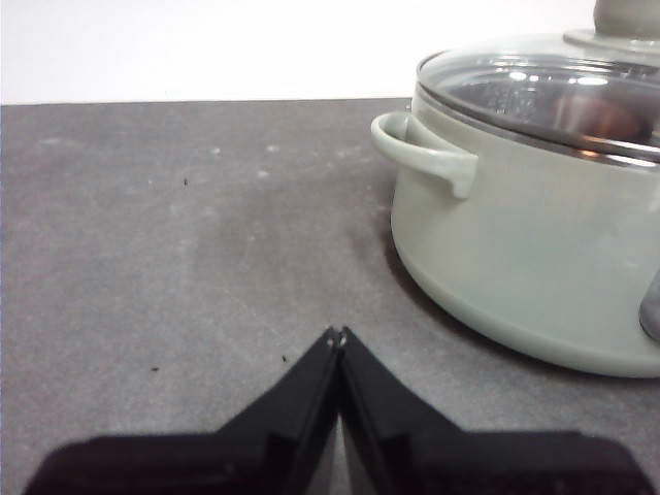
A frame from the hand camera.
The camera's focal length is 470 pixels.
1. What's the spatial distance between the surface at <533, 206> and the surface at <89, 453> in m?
Around 0.209 m, point to point.
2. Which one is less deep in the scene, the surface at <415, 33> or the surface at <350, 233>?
It's the surface at <350, 233>.
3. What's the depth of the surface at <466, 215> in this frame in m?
Its depth is about 0.248 m.
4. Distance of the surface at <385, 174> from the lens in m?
Maybe 0.497 m.
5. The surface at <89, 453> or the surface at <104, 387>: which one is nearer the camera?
The surface at <89, 453> is closest.
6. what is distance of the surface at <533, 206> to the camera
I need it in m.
Its depth is about 0.220 m.
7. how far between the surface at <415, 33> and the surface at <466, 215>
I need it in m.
Best guess: 0.540 m.
